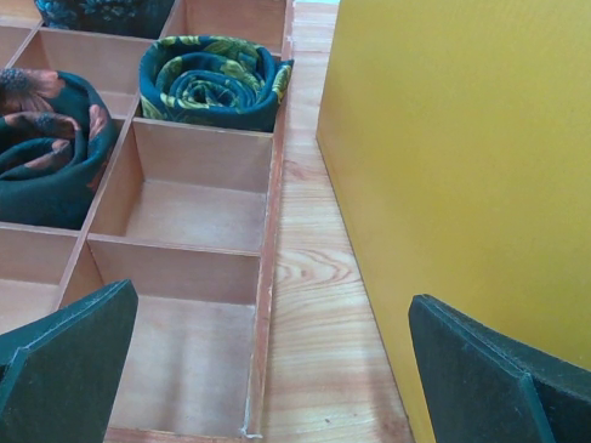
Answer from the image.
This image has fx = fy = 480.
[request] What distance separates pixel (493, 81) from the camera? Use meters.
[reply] 0.147 m.
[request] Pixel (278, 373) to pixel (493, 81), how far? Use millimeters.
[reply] Best guess: 159 mm.
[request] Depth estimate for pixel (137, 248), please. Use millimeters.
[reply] Looks like 220 mm.
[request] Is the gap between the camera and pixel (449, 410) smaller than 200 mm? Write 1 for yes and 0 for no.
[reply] 1
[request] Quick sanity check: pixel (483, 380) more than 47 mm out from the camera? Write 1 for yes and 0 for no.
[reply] 1
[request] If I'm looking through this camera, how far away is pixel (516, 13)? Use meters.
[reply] Pixel (516, 13) sits about 0.136 m away.
